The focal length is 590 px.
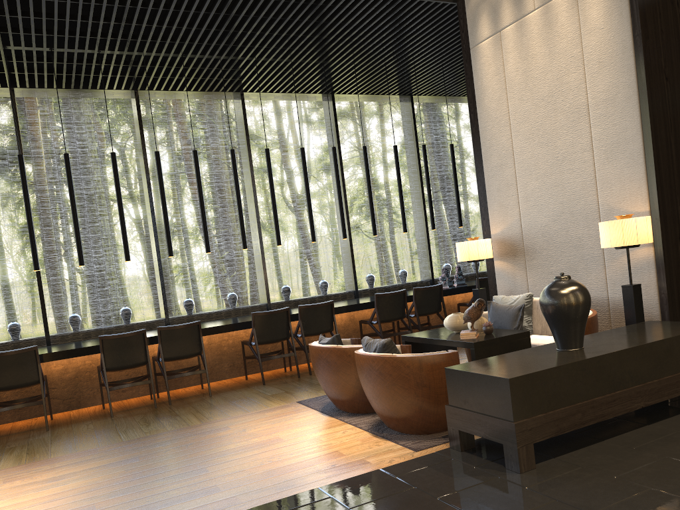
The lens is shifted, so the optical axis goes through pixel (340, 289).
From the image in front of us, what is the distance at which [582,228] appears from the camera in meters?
5.37

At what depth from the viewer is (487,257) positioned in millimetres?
6189

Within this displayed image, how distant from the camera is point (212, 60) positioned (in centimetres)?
725

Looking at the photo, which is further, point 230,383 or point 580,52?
point 230,383

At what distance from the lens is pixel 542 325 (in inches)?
218

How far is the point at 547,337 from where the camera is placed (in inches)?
212

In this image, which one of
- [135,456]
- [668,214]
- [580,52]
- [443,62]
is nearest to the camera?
[135,456]

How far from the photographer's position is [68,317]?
7655 mm

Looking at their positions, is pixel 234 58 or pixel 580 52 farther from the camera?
pixel 234 58

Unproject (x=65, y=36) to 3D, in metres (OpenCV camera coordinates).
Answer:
(-2.85, -2.62, 6.10)

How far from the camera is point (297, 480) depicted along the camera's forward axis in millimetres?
3487

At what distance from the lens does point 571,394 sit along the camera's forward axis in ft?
11.0

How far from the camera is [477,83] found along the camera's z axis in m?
6.35

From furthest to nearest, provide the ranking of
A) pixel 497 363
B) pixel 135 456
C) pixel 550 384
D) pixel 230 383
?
pixel 230 383, pixel 135 456, pixel 497 363, pixel 550 384

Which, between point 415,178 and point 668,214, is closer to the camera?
point 668,214

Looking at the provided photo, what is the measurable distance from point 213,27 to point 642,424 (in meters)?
5.56

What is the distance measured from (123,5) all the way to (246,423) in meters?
4.17

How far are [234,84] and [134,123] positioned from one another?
1567mm

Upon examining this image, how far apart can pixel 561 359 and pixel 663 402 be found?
1195 mm

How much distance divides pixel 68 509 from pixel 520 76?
5.33m

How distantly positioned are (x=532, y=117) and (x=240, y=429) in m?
4.01

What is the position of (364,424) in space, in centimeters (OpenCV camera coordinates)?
(19, 103, 450)

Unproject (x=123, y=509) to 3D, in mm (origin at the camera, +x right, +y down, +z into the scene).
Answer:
(-1245, 1259, 3376)
